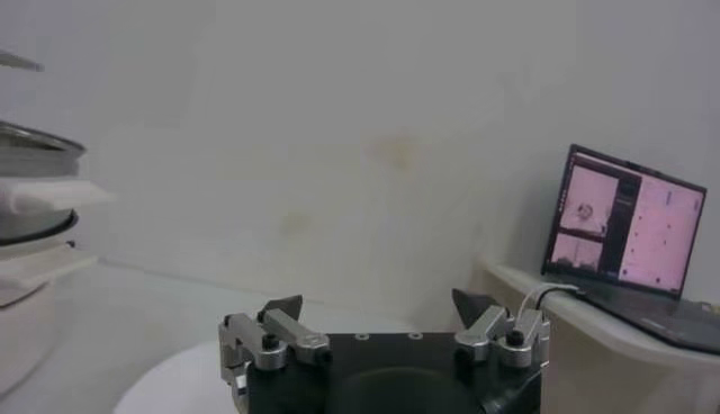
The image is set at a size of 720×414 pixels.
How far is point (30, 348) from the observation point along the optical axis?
341 millimetres

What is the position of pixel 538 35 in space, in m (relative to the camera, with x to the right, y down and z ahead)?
(0.345, -0.349, 0.734)

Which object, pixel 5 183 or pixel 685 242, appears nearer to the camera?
pixel 5 183

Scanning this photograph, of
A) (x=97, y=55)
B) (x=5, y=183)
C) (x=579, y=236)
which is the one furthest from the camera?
(x=579, y=236)

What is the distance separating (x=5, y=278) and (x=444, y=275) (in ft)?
2.139

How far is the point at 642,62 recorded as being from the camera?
78.5 centimetres

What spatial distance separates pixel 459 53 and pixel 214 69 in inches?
17.67

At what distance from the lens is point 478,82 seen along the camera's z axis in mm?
724

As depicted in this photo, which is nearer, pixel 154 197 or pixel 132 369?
pixel 132 369

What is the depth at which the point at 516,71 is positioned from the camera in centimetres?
73.6

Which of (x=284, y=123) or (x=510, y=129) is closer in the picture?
(x=284, y=123)

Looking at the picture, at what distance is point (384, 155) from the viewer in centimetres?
70.7

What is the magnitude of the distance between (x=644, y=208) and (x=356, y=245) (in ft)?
1.932

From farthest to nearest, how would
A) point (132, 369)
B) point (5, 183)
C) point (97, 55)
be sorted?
point (97, 55)
point (132, 369)
point (5, 183)

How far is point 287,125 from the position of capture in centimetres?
66.7

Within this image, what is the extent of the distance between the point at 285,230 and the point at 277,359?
55.6cm

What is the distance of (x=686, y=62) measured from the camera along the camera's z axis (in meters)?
0.803

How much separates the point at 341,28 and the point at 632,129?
654 mm

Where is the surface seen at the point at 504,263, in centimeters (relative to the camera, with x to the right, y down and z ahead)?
(29.4, 11.0, 78.0)

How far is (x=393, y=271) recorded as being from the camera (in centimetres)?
73.7

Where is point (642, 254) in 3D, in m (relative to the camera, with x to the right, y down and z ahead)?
(0.571, 0.089, 0.758)

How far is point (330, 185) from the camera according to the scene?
0.694 metres

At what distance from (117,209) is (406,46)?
58.7 centimetres
